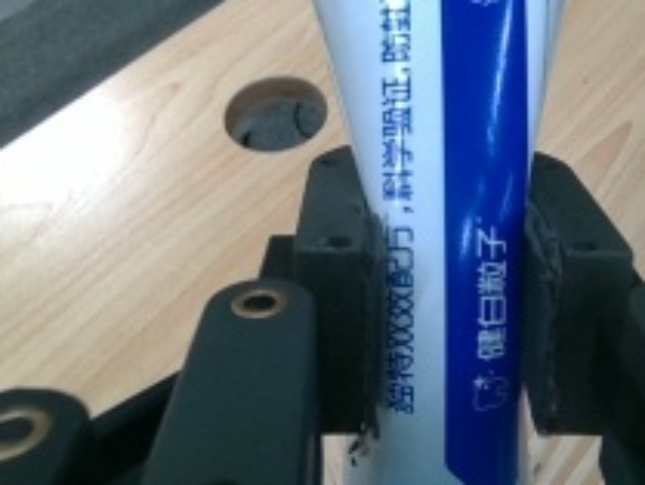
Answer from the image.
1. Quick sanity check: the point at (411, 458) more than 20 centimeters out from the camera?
No.
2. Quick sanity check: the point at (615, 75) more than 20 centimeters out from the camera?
Yes.
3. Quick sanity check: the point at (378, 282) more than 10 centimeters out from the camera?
No.
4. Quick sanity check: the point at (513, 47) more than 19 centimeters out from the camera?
No.
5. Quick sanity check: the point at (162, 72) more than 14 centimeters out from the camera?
Yes.
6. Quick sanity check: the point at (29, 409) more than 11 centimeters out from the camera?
No.
